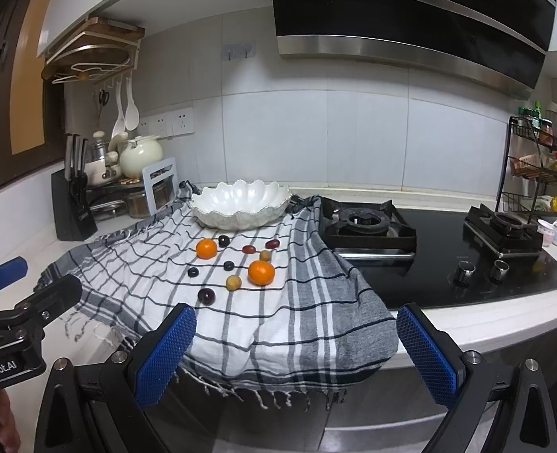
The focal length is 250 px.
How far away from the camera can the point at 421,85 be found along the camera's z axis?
584 mm

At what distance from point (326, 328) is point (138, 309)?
0.995 feet

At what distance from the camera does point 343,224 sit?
19.65 inches

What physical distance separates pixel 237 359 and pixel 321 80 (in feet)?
2.409

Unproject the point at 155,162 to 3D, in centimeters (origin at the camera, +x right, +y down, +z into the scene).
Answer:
(-40.5, -20.7, 71.0)

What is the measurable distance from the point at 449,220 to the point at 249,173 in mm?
664

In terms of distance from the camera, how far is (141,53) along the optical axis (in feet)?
2.132

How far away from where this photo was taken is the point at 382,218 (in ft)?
1.746

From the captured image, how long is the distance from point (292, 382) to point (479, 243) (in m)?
0.573

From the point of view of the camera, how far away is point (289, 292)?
37.5 cm

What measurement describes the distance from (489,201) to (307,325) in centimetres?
87.0

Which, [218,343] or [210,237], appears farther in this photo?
[210,237]

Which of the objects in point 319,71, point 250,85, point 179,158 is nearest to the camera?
point 319,71

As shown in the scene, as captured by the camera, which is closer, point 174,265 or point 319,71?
point 174,265

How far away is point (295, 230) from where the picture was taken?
0.566 meters

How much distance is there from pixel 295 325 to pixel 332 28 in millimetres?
669

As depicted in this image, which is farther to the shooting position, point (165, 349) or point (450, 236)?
point (450, 236)

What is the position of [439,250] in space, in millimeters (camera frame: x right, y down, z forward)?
(370, 53, 476)

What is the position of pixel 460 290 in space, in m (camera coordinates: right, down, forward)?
(0.327, 0.116, 0.344)

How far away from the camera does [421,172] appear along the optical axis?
706 millimetres

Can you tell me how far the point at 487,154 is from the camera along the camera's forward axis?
619 millimetres

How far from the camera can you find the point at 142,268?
0.467 m

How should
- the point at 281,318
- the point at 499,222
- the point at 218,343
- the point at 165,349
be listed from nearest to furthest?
the point at 165,349 < the point at 218,343 < the point at 281,318 < the point at 499,222
